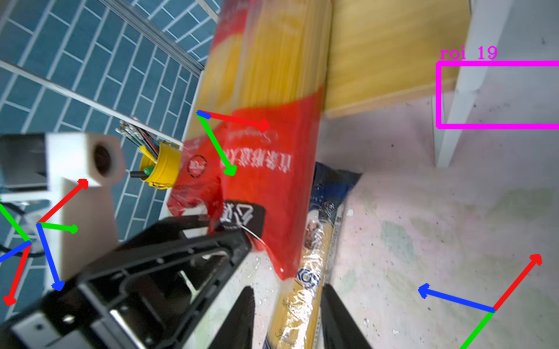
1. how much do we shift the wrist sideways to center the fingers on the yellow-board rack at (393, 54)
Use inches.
3.2 inches to the right.
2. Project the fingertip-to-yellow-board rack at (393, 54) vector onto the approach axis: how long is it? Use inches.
4.2 inches.
